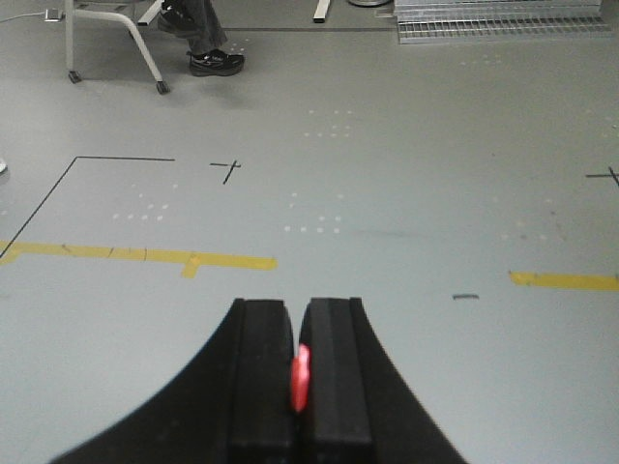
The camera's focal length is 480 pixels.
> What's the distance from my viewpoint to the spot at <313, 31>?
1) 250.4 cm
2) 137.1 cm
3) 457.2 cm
1)
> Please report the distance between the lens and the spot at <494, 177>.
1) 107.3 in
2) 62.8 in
2)
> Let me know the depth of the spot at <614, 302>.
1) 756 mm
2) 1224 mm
2)
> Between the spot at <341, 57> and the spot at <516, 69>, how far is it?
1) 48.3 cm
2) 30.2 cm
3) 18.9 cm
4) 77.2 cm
4)
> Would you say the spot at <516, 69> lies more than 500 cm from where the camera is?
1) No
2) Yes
1)
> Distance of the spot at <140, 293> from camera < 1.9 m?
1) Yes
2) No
1)
